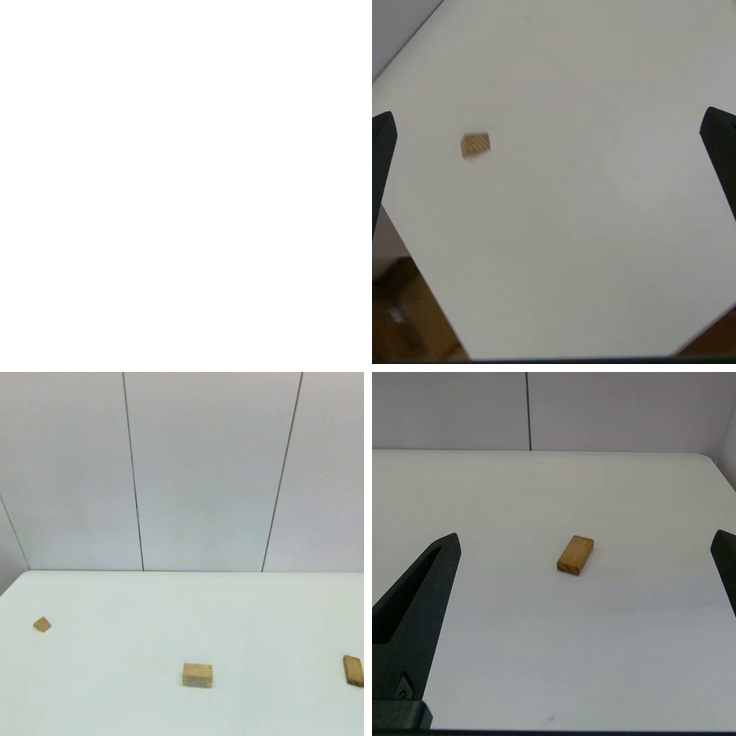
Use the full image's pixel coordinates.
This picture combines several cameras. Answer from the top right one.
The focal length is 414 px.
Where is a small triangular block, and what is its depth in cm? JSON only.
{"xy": [476, 144], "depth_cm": 59.9}
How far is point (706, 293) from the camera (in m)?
0.44
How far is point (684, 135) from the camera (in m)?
0.48
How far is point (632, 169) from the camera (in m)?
0.50
